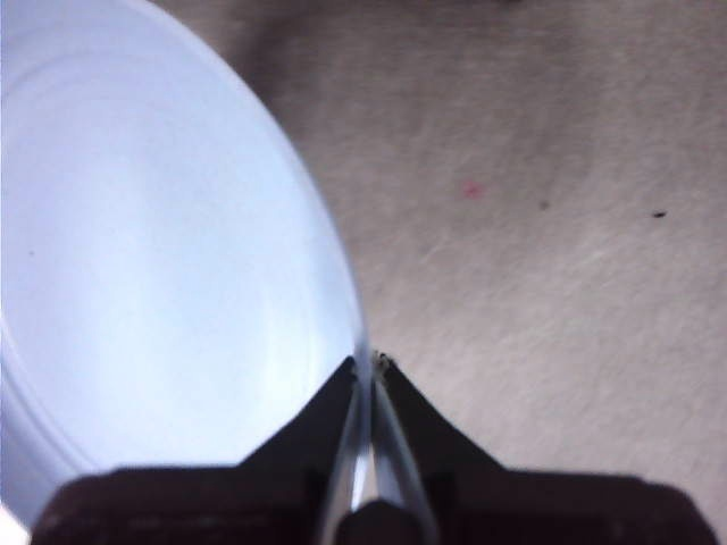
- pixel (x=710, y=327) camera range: 25.2 cm
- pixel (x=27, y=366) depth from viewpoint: 20.7 cm
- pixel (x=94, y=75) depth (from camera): 16.7 cm
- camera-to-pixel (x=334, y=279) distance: 16.5 cm
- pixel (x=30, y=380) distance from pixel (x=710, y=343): 30.8 cm
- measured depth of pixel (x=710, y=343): 25.3 cm
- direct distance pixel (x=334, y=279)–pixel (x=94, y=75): 10.3 cm
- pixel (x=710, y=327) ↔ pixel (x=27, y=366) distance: 30.8 cm
